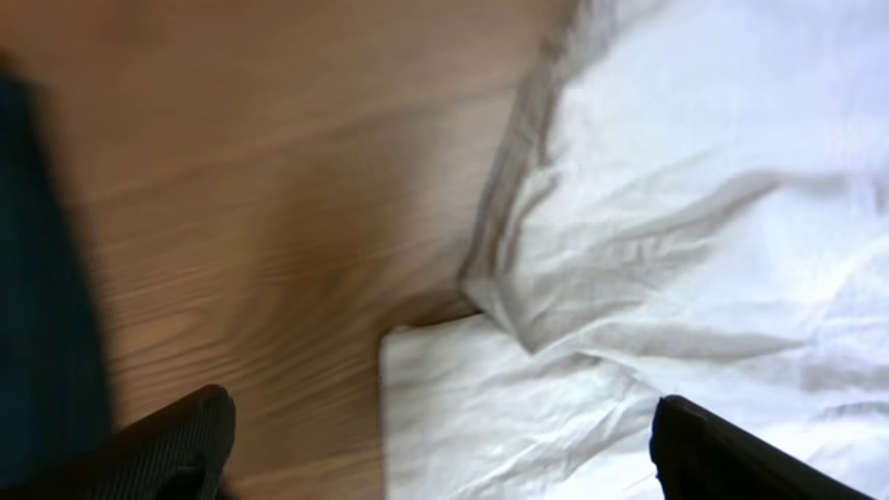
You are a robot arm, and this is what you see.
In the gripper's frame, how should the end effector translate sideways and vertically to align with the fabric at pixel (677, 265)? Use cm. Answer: Shift 16.1 cm to the right and 7.5 cm down.
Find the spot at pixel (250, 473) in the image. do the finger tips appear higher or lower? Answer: In the image, the finger tips appear higher than the spot at pixel (250, 473).
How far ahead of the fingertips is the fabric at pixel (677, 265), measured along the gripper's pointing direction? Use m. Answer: Looks like 0.207 m.
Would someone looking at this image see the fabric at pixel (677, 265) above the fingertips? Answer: Yes.
